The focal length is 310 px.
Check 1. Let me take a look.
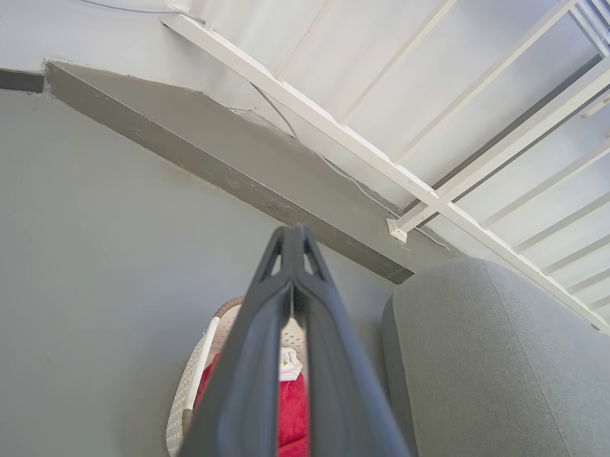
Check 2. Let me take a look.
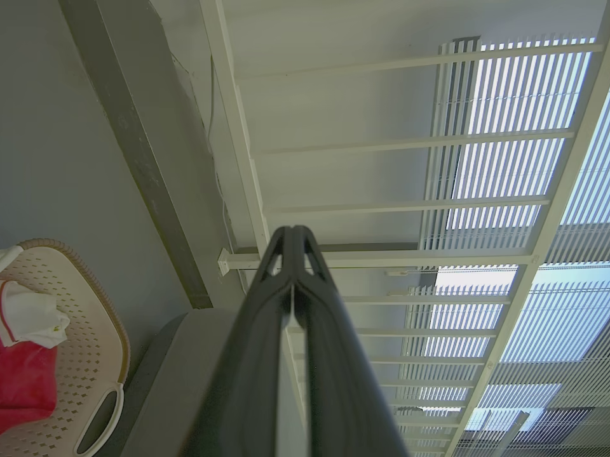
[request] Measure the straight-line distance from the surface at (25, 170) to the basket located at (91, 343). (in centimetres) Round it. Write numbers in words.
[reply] Thirty centimetres.
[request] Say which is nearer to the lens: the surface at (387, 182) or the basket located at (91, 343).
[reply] The basket located at (91, 343).
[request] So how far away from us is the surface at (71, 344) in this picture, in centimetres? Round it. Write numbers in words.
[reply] Forty-seven centimetres.
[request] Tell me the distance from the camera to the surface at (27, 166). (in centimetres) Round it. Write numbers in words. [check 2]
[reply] Forty-five centimetres.
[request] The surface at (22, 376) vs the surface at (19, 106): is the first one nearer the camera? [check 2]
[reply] Yep.
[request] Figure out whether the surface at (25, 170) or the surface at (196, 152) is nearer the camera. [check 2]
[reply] The surface at (25, 170).
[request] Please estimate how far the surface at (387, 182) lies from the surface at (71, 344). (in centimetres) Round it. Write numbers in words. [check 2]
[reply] Ninety-five centimetres.
